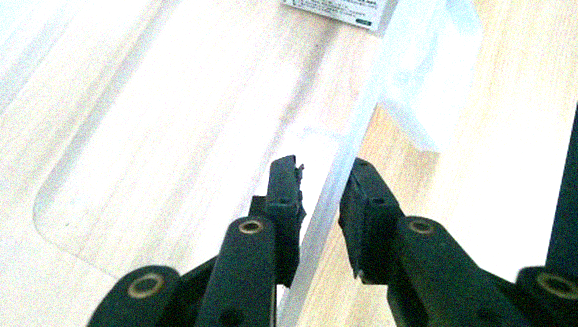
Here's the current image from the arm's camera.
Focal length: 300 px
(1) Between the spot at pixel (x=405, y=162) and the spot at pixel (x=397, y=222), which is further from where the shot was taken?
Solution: The spot at pixel (x=405, y=162).
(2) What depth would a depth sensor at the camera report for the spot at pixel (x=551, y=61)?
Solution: 18.6 cm.
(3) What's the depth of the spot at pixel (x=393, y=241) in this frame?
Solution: 7.6 cm.
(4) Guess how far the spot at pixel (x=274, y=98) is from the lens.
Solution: 19.5 cm.
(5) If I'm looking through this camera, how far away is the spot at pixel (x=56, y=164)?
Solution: 19.6 cm.
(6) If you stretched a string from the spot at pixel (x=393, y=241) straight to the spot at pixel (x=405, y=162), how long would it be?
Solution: 11.1 cm.
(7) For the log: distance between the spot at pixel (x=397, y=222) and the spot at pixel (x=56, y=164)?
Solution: 22.0 cm.
